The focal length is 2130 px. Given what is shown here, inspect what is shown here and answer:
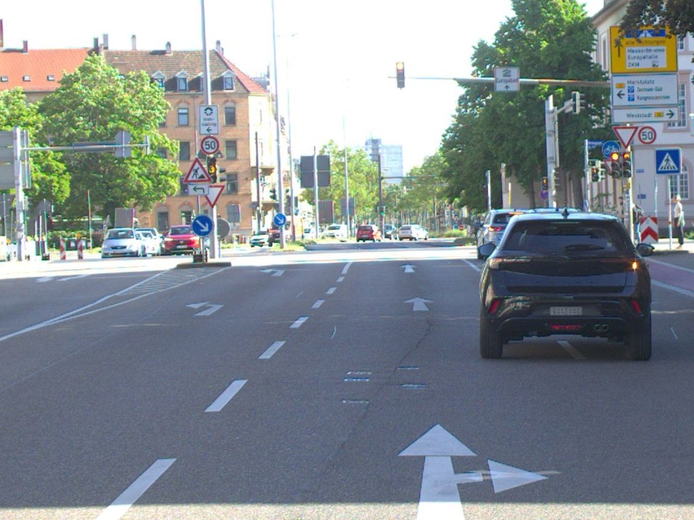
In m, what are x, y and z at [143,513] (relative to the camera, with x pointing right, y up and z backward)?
(-1.05, -1.30, -11.05)

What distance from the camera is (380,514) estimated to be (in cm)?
1094

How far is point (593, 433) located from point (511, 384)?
3.73 metres

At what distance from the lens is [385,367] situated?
68.0 feet

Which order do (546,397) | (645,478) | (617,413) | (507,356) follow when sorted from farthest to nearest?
(507,356)
(546,397)
(617,413)
(645,478)

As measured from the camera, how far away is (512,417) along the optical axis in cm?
1580

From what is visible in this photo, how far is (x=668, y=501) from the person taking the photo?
37.5 ft

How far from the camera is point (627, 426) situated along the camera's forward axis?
15.3 meters

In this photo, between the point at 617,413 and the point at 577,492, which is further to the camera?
the point at 617,413

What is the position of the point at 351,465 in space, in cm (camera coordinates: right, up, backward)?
(3, -124, -1298)

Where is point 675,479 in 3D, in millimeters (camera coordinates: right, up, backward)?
(1939, -1288, -12553)

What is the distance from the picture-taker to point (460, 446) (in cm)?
1416

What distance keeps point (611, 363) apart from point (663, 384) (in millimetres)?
2430

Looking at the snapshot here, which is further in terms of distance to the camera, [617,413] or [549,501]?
[617,413]

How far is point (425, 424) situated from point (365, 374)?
4.42 m

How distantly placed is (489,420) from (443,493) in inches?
158

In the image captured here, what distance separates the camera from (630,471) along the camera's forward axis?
12.7 meters

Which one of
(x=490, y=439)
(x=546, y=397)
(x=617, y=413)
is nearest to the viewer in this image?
(x=490, y=439)

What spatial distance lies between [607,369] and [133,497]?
9.26 metres

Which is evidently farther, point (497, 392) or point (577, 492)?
point (497, 392)

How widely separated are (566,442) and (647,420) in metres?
1.58

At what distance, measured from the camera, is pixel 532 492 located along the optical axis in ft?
38.3

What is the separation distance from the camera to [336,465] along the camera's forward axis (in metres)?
13.0
